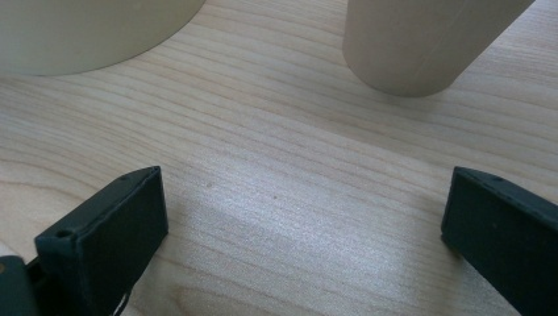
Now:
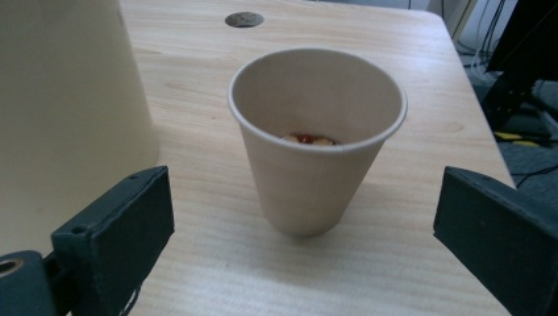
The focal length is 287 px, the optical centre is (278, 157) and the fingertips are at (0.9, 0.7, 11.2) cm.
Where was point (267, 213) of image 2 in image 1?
[352, 65]
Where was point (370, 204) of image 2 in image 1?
[498, 72]
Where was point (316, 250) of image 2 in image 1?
[415, 114]
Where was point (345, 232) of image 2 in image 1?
[458, 99]
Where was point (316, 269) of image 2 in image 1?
[414, 135]
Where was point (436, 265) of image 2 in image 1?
out of view
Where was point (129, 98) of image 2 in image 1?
out of view
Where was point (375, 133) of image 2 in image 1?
out of view
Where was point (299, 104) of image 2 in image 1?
out of view
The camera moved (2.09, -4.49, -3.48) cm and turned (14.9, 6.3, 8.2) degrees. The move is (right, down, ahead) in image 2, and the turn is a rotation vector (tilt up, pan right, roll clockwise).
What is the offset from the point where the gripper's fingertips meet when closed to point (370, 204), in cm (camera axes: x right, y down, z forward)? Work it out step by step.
Same point in image 1: (498, 72)
Lens distortion: small
Without the rotation = (498, 72) rotated by (-14.9, -6.3, -8.2) degrees = (435, 127)
Parallax in y = 127 - 204 = -77 px
Pixels from centre = 127 - 157 = -30 px
Depth = (focal length * move down - pixels from centre * move ahead) / parallax = (287 * (-4.49) - (-30) * (-3.48)) / (-77) = (-1288.63 - 104.4) / (-77) = -1393.03 / (-77) = 18.1 cm
Right of the camera = (x - centre x) * depth / focal length = (370 - 278) * 18.1 / 287 = 5.8 cm
Down from the camera = (y - centre y) * depth / focal length = (204 - 157) * 18.1 / 287 = 3.0 cm
From the fingertips = (right, down, depth) - fingertips = (5.8, 3.0, 18.1) - (0.9, 0.7, 11.2) = (4.9, 2.3, 6.9) cm
Between the fingers? no
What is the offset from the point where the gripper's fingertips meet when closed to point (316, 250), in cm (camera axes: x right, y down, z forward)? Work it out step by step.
Same point in image 1: (415, 114)
Lens distortion: small
Without the rotation = (415, 114) rotated by (-14.9, -6.3, -8.2) degrees = (375, 173)
Parallax in y = 173 - 250 = -77 px
Pixels from centre = 173 - 157 = 16 px
Depth = (focal length * move down - pixels from centre * move ahead) / parallax = (287 * (-4.49) - 16 * (-3.48)) / (-77) = (-1288.63 - (-55.68)) / (-77) = -1232.95 / (-77) = 16.0 cm
Right of the camera = (x - centre x) * depth / focal length = (316 - 278) * 16.0 / 287 = 2.1 cm
Down from the camera = (y - centre y) * depth / focal length = (250 - 157) * 16.0 / 287 = 5.2 cm
From the fingertips = (right, down, depth) - fingertips = (2.1, 5.2, 16.0) - (0.9, 0.7, 11.2) = (1.2, 4.5, 4.8) cm
Between the fingers? no
